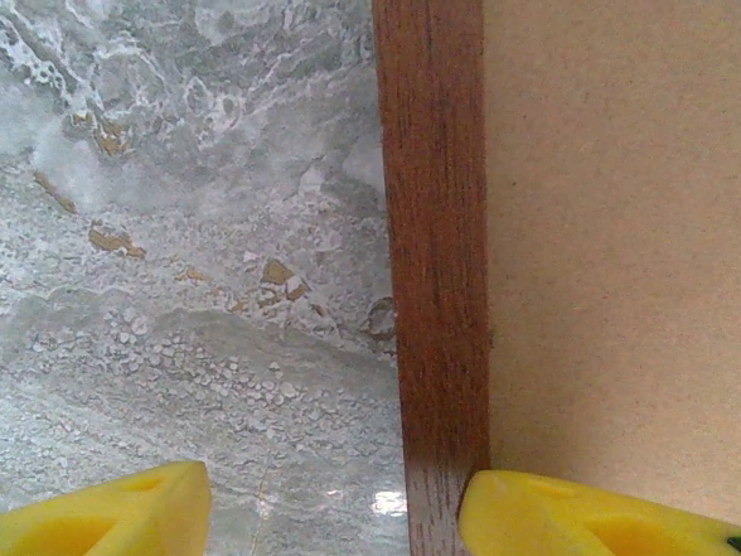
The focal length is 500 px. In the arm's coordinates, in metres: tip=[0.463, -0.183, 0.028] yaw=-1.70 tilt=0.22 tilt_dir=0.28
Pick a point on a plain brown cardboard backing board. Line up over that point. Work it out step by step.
Plain brown cardboard backing board: at (613, 97)
Where the gripper would land: (356, 453)
Error right in the image: about 0.042 m
Error up in the image: about 0.069 m
Image right, in the arm's axes = (cos(yaw), sin(yaw)) = (cos(-1.70), sin(-1.70)) = (-0.129, -0.992)
Image up, in the arm's axes = (-sin(yaw), cos(yaw)) = (0.992, -0.129)
Move = error right * image right + error up * image up = 0.042 * (-0.129, -0.992) + 0.069 * (0.992, -0.129) = (0.063, -0.051) m
New position = tip + move = (0.463, -0.183) + (0.063, -0.051) = (0.526, -0.234) m
Length of the move = sqrt(0.063^2 + (-0.051)^2) = 0.081 m
Lined up already (within 0.02 m)? 0.081 >= 0.02, so no
